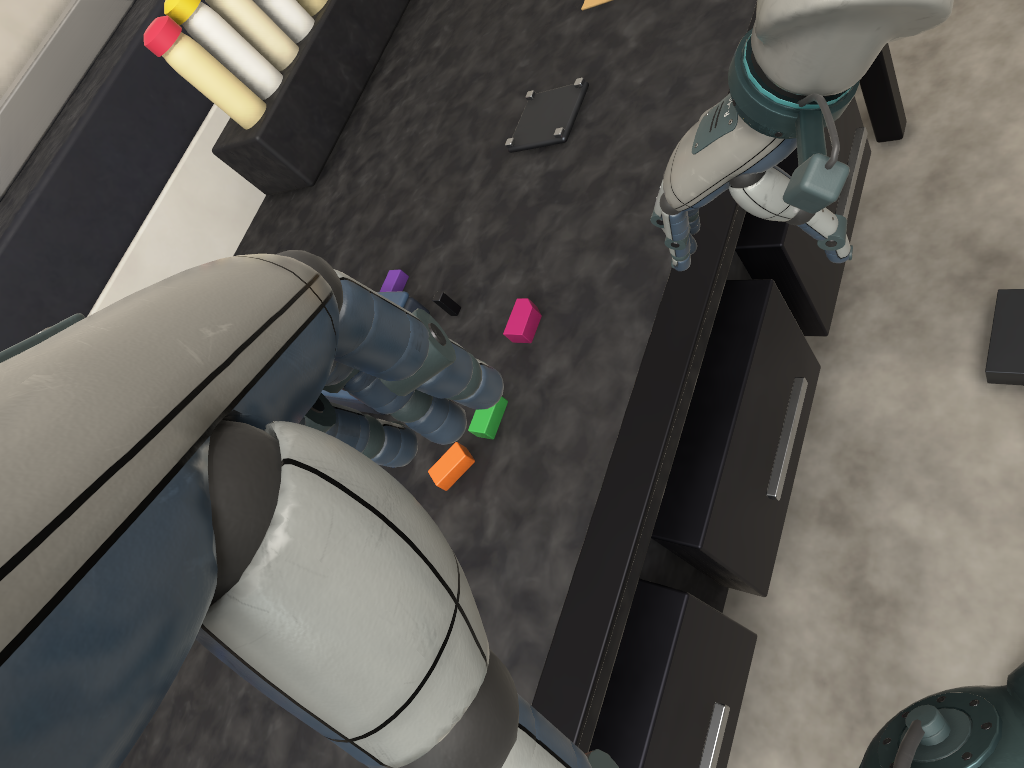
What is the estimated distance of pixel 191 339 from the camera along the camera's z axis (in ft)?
0.280

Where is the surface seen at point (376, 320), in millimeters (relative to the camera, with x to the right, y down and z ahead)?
(-28, -13, 143)

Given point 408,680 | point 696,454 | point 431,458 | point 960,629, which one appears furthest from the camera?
point 960,629

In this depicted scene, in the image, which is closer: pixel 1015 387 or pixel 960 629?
pixel 960 629

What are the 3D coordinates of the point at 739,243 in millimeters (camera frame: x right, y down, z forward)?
(377, -233, 1159)

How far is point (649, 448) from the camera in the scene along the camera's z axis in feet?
2.448

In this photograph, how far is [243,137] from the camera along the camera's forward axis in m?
1.461

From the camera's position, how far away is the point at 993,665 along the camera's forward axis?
1139 mm

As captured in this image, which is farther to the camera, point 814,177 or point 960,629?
point 960,629

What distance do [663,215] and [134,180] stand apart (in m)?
1.915

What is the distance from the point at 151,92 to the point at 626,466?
6.179ft

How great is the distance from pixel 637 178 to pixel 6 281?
5.330ft

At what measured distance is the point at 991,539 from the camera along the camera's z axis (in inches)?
47.92

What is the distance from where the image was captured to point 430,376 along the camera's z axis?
17.0 cm

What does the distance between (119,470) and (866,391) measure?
62.66 inches

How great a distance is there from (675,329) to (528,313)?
0.209 metres

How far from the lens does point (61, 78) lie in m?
2.031

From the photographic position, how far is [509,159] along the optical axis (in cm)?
115.1

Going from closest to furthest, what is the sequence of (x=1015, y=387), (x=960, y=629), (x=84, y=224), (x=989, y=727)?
(x=989, y=727)
(x=960, y=629)
(x=1015, y=387)
(x=84, y=224)

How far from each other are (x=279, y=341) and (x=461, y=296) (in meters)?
0.971

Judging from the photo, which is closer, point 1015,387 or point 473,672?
point 473,672

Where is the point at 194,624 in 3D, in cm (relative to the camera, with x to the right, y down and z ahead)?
(-3.1, 2.4, 6.9)

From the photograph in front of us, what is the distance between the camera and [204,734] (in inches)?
37.39
